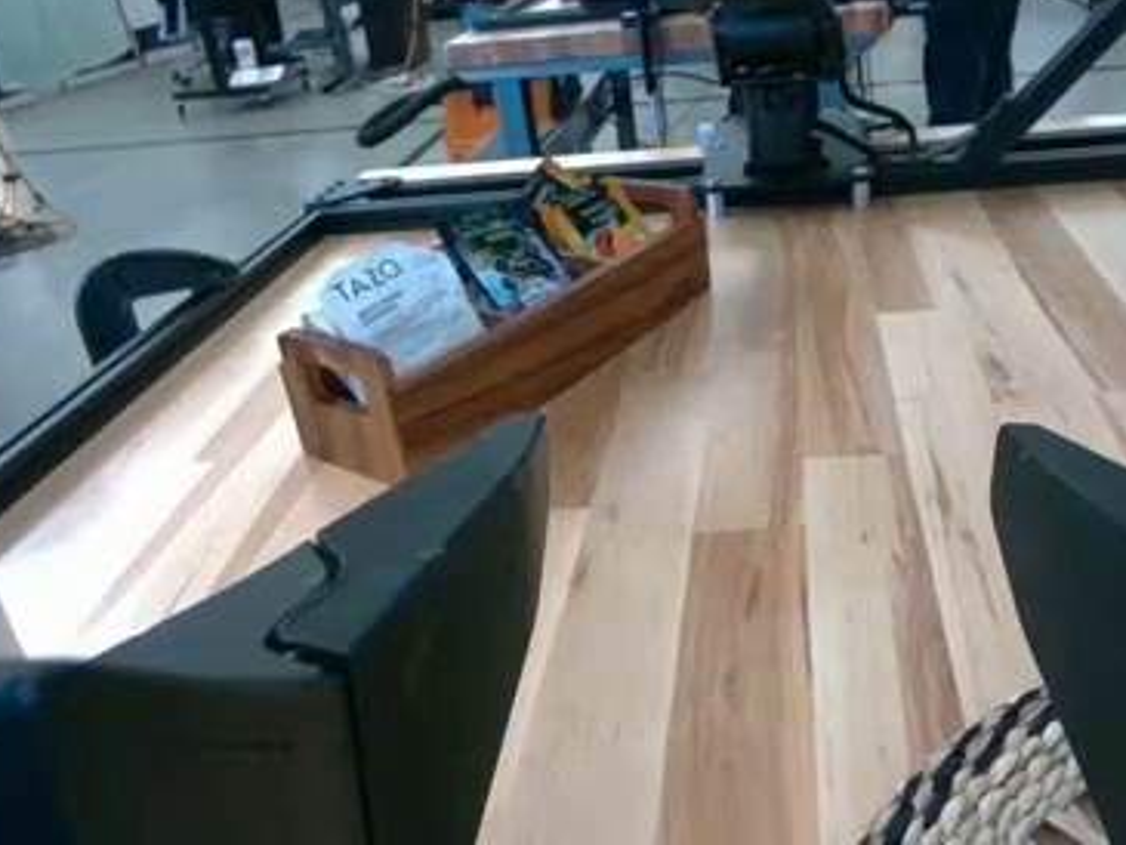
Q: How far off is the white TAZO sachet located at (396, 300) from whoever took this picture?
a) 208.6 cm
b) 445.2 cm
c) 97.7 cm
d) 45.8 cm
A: d) 45.8 cm
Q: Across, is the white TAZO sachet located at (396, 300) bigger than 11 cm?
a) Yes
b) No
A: b) No
